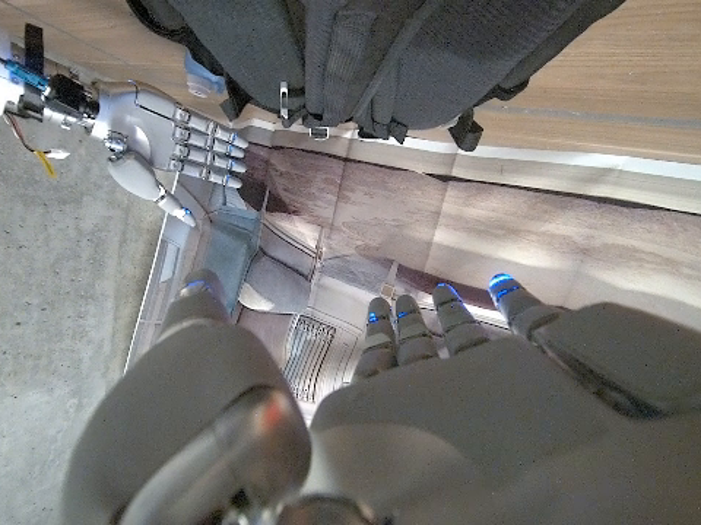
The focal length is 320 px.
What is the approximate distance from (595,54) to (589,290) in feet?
1.234

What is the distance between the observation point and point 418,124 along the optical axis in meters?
0.404

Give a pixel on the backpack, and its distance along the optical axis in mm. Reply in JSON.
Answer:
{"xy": [373, 60], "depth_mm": 226}

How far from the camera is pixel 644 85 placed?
0.309 m

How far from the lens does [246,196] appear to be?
0.866 metres

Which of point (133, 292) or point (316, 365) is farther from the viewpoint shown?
point (133, 292)

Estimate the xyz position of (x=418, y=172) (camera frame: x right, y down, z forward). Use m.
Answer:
(0.129, -0.159, 0.648)

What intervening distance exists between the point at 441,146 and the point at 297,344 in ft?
1.691

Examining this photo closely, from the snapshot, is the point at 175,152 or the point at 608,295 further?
the point at 608,295

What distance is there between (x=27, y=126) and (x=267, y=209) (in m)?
0.461

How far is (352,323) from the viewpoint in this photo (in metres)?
0.736

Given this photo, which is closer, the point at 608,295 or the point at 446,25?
the point at 446,25

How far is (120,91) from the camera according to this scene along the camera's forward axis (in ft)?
1.338

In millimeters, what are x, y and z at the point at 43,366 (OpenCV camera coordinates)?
(-835, 261, 815)

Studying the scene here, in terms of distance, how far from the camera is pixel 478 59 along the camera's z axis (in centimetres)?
24.0

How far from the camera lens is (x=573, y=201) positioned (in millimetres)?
520

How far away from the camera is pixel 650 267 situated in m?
0.496

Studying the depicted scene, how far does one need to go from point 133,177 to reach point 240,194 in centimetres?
45.7
